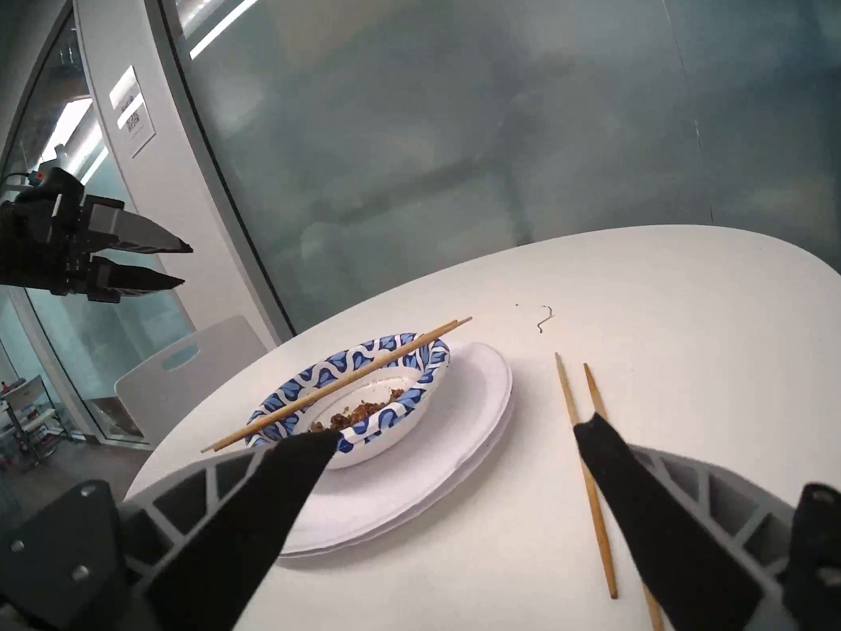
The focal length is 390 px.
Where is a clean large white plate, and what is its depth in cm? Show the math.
Position in the image: (369, 495)
Endpoints: (311, 552), (508, 367)
Size in pixels = √((508 − 311)² + (552 − 367)²) = 270 px
Real size ≈ 18.5 cm
Depth = focal length × real size / size in pixels = 390 × 18.5 / 270 = 26.7 cm
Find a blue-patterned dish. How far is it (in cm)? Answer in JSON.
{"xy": [376, 437], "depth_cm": 25.2}
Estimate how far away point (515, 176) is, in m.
0.932
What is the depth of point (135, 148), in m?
1.252
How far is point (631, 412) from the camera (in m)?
0.261
